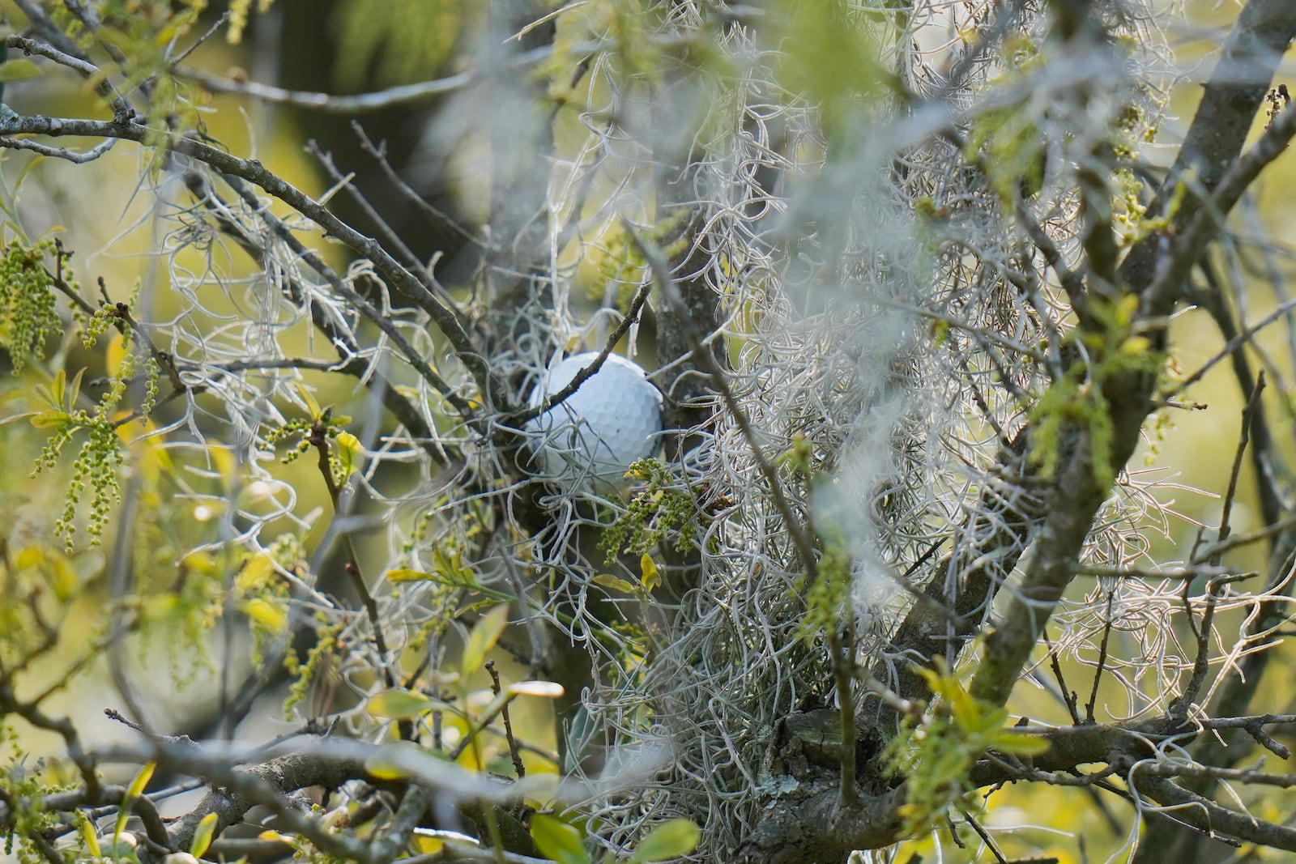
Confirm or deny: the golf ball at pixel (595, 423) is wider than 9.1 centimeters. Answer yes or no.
no
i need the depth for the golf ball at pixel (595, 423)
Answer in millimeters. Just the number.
447
